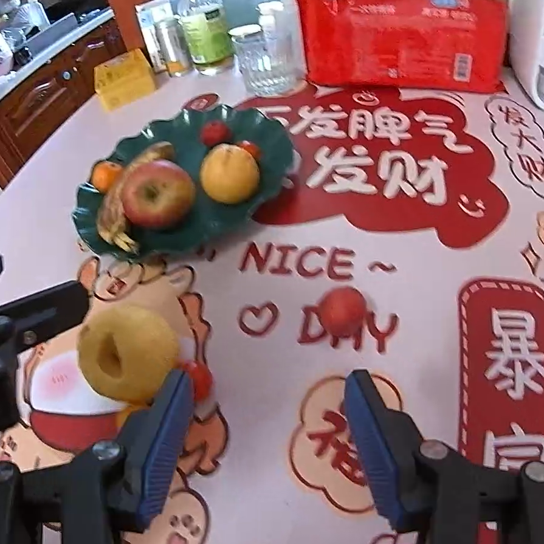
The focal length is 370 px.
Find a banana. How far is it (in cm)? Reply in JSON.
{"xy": [113, 223], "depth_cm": 32.0}
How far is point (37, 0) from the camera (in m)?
1.05
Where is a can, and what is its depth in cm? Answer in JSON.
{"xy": [174, 50], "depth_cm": 55.5}
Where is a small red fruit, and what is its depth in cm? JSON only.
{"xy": [343, 308], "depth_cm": 23.7}
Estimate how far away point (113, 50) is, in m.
1.52
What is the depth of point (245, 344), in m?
0.27
